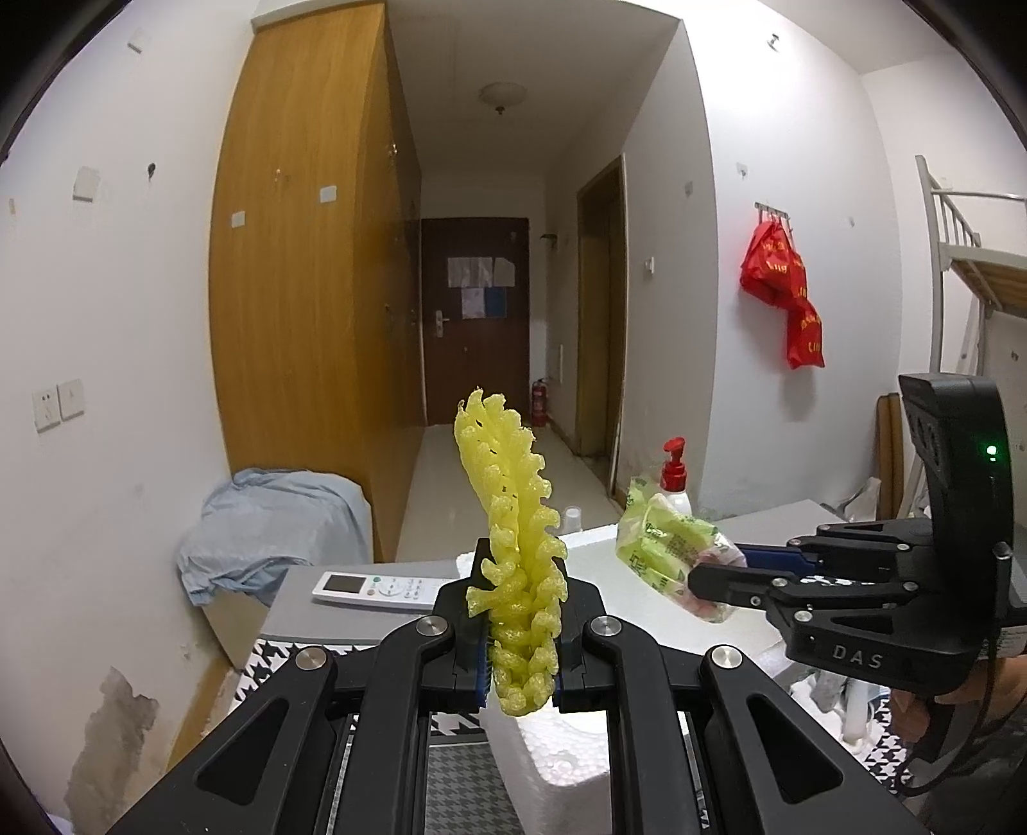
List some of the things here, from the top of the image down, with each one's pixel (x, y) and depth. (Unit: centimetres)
1. wooden wardrobe: [314, 249], 107.3 cm
2. brown door: [602, 250], 249.6 cm
3. red plastic bag: [772, 272], 109.7 cm
4. brown door: [475, 297], 359.4 cm
5. red plastic bag: [804, 325], 121.9 cm
6. red fire extinguisher: [538, 407], 382.0 cm
7. light blue cloth: [259, 524], 100.4 cm
8. white remote control: [384, 591], 42.8 cm

